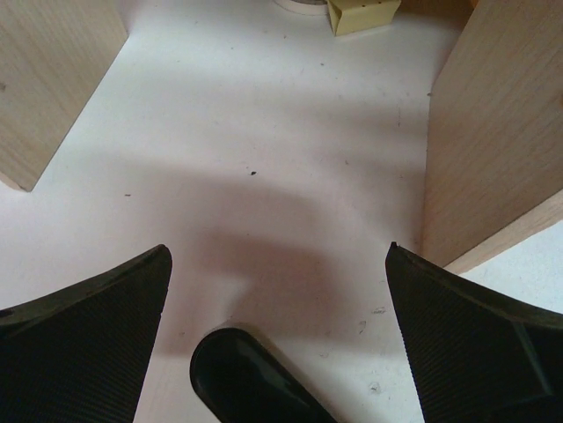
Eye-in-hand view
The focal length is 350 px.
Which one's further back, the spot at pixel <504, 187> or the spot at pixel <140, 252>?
spot at pixel <140, 252>
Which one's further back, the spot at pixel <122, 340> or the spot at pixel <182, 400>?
spot at pixel <182, 400>
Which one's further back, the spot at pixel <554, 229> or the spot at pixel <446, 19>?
spot at pixel <446, 19>
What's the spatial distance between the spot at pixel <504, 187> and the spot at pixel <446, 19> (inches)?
9.0
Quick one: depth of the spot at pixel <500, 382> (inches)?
2.8
